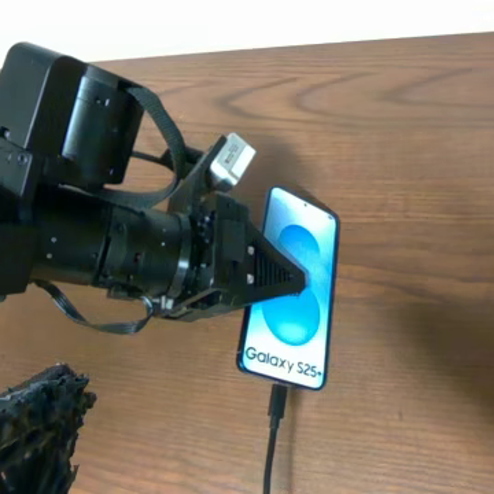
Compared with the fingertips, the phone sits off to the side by 0.2 inches left.
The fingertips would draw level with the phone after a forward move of 8.1 inches.
